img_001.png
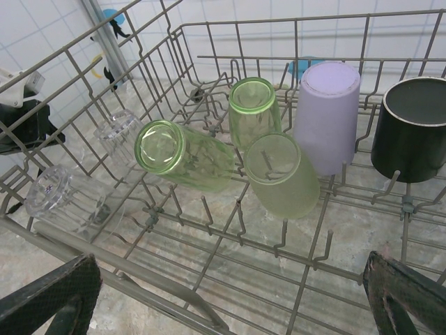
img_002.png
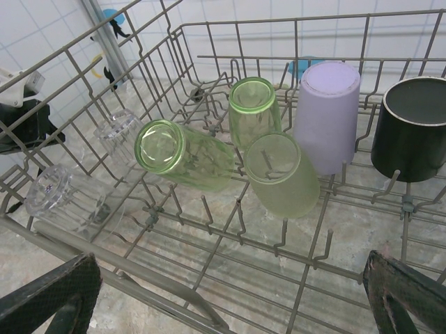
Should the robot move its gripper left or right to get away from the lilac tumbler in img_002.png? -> left
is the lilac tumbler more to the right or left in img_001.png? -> right
